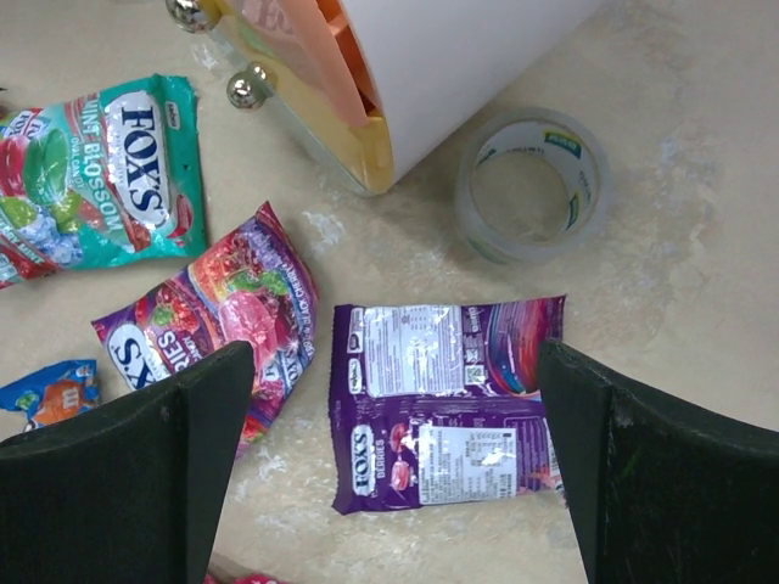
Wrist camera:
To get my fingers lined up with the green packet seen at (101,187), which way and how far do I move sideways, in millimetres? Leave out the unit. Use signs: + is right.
-190
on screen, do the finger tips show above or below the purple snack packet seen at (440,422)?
above
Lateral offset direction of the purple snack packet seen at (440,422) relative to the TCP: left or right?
right
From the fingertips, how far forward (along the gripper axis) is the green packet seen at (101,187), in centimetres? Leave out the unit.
16.6
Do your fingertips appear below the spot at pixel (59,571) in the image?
no
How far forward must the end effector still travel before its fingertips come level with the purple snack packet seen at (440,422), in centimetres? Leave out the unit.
4.6
